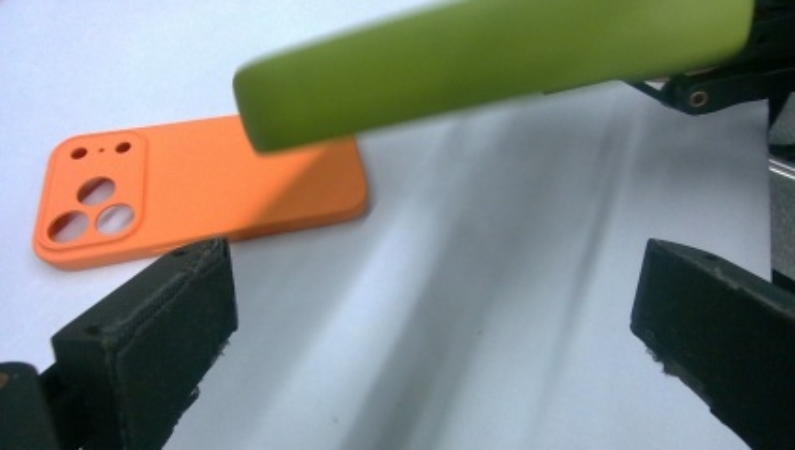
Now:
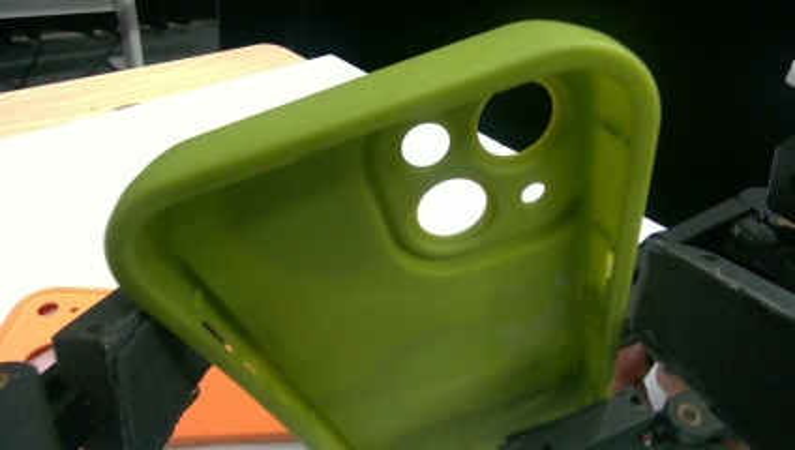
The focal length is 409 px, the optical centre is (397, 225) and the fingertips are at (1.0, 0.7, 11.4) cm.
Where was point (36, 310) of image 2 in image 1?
[69, 154]
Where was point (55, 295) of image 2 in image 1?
[80, 141]
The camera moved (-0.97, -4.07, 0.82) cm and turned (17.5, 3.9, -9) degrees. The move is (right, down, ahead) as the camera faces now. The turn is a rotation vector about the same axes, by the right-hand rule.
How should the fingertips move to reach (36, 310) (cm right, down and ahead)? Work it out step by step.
Same point in image 1: (69, 154)
Lens distortion: small
Corrected for the turn = (69, 154) rotated by (-17.5, -3.9, 9) degrees = (36, 225)
Parallax in y = 225 - 310 = -85 px
Pixels from centre = 225 - 225 = 0 px
Depth = (focal length * move down - pixels from centre * move ahead) / parallax = (409 * (-4.07) - 0 * 0.82) / (-85) = (-1664.63 - 0) / (-85) = -1664.63 / (-85) = 19.6 cm
Right of the camera ≈ -17.5 cm
Down from the camera ≈ 4.1 cm
From the fingertips = (right, down, depth) - fingertips = (-17.5, 4.1, 19.6) - (1.0, 0.7, 11.4) = (-18.5, 3.4, 8.2) cm
Would closing now pinch that exact spot? no
